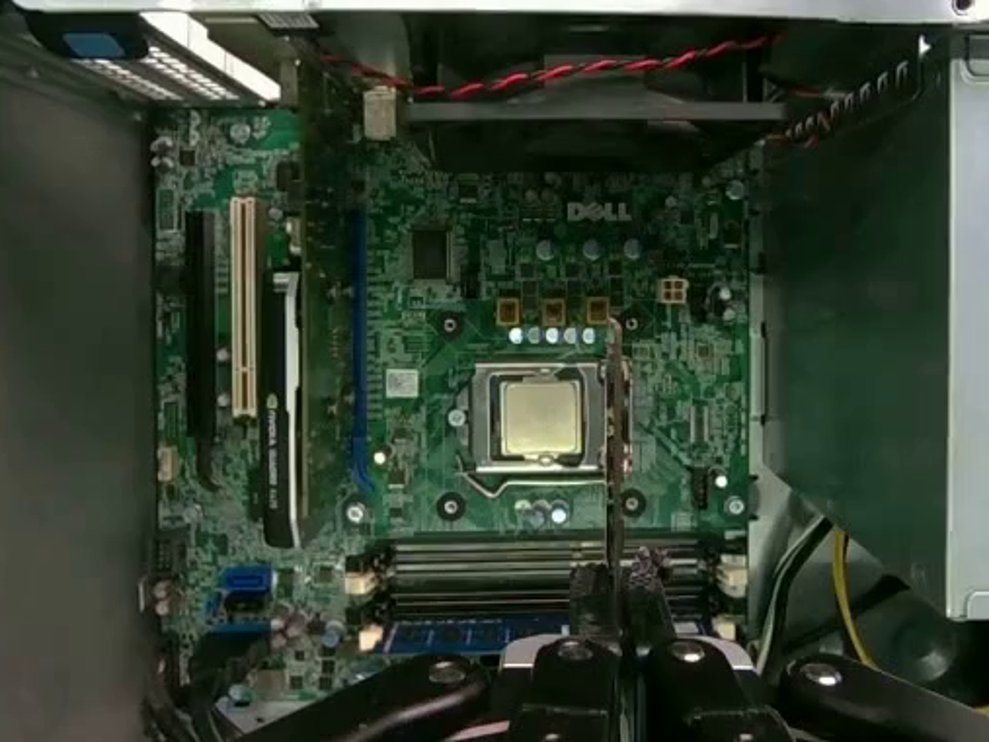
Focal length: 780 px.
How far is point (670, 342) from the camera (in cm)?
32.3
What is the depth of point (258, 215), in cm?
30.2
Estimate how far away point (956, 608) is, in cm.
18.4
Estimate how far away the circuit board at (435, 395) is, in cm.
32.1
